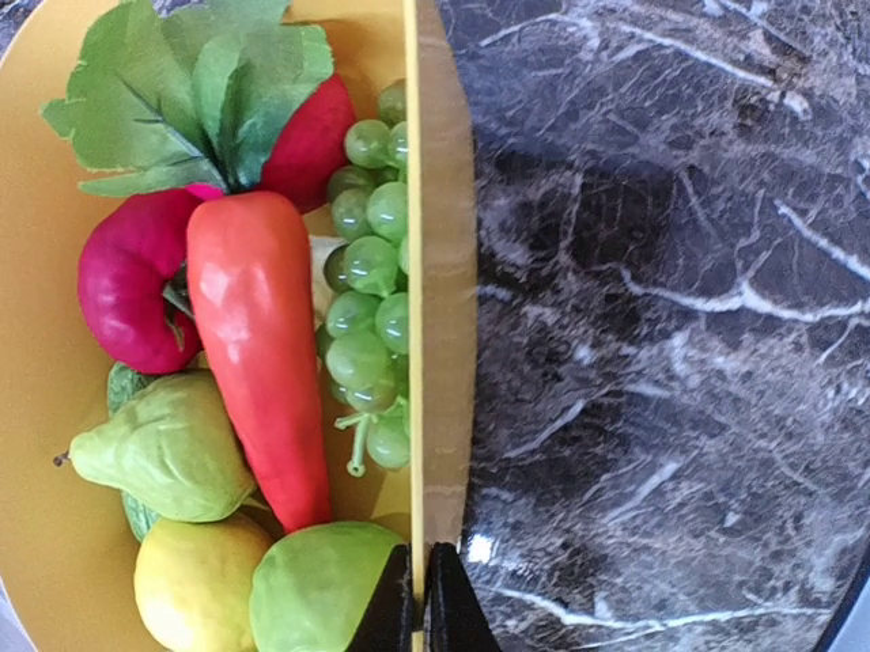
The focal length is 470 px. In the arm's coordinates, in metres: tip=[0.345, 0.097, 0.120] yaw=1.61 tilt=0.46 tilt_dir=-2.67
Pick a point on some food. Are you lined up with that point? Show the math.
Food: pixel (195, 569)
Spot straight below the gripper: (476, 438)
Offset right in the image: about -0.101 m
Offset up in the image: about -0.044 m
Image right, in the arm's axes = (cos(yaw), sin(yaw)) = (cos(1.61), sin(1.61)) = (-0.039, 0.999)
Image up, in the arm's axes = (-sin(yaw), cos(yaw)) = (-0.999, -0.039)
Move = offset right * image right + offset up * image up = -0.101 * (-0.039, 0.999) + (-0.044) * (-0.999, -0.039) = (0.048, -0.099) m
New position = tip + move = (0.345, 0.097) + (0.048, -0.099) = (0.393, -0.002) m
Length of the move = sqrt(0.048^2 + (-0.099)^2) = 0.110 m
Lined up (within 0.02 m)? 0.110 >= 0.02, so no
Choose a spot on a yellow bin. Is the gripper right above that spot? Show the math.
Yellow bin: pixel (68, 546)
Spot straight below the gripper: (476, 438)
Offset right in the image: about -0.194 m
Offset up in the image: about -0.060 m
Image right, in the arm's axes = (cos(yaw), sin(yaw)) = (cos(1.61), sin(1.61)) = (-0.039, 0.999)
Image up, in the arm's axes = (-sin(yaw), cos(yaw)) = (-0.999, -0.039)
Move = offset right * image right + offset up * image up = -0.194 * (-0.039, 0.999) + (-0.060) * (-0.999, -0.039) = (0.068, -0.191) m
New position = tip + move = (0.345, 0.097) + (0.068, -0.191) = (0.413, -0.094) m
Length of the move = sqrt(0.068^2 + (-0.191)^2) = 0.203 m
Lined up (within 0.02 m)? 0.203 >= 0.02, so no
